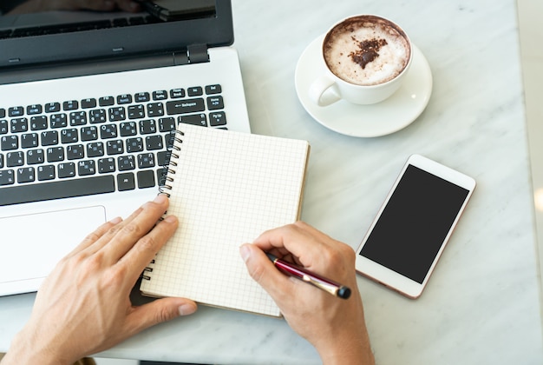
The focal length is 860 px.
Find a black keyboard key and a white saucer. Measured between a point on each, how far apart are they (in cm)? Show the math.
Black keyboard key: pixel (185, 106), depth ≈ 92.4 cm
White saucer: pixel (367, 114), depth ≈ 93.0 cm
Offset across the image ≈ 19.8 cm
Depth offset = 93.0 - 92.4 = 0.6 cm
Total distance = sqrt(offset across the image^2 + depth offset^2) = sqrt(19.8^2 + 0.6^2) = 19.8 cm
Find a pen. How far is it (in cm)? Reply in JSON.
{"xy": [310, 277], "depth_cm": 80.1}
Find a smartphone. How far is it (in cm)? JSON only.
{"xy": [413, 226], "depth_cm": 89.6}
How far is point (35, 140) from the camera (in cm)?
91.7
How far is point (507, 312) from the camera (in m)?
0.878
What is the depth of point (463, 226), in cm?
90.1
